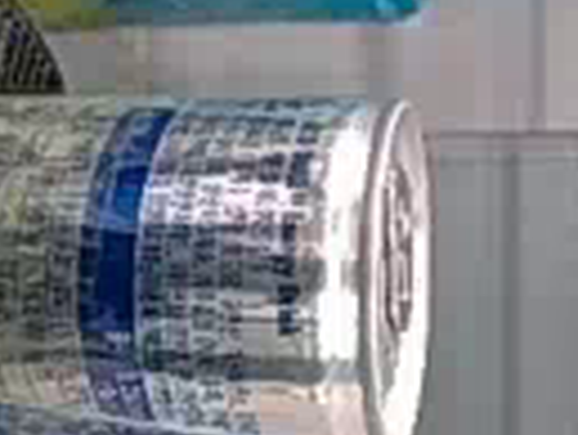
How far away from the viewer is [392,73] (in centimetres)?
50.3

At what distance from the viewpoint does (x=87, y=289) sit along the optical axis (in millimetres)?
134

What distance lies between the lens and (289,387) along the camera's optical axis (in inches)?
5.04

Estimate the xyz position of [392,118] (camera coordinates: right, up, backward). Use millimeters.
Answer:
(15, 14, -140)

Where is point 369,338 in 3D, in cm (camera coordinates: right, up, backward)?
(1.1, -1.6, -12.8)

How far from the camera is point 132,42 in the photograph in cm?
53.0

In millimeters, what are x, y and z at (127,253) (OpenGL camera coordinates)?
(-22, -5, -134)

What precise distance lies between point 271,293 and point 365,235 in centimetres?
1.5

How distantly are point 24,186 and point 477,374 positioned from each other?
1.256 feet

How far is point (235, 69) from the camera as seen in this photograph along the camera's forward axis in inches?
20.55

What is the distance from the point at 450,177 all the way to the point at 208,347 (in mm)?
385

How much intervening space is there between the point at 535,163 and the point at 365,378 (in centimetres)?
38.6

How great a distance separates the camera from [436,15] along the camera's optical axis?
0.50 metres

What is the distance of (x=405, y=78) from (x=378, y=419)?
1.271 feet

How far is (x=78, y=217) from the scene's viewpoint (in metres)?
0.14

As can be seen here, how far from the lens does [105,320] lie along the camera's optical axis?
0.438 ft

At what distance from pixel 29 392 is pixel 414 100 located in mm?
384

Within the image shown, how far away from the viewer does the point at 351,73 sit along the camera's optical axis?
50.8cm
